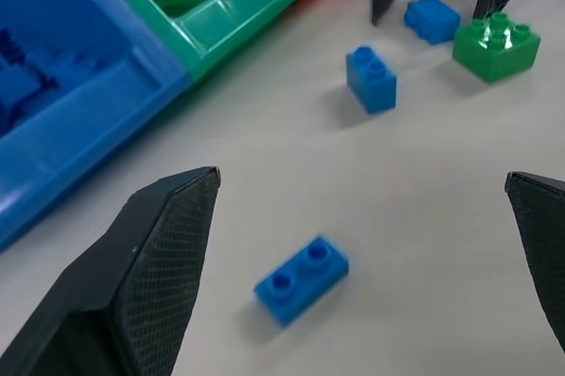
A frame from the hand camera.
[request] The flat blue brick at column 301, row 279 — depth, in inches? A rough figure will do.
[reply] 6 in
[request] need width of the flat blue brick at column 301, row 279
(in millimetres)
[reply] 17 mm
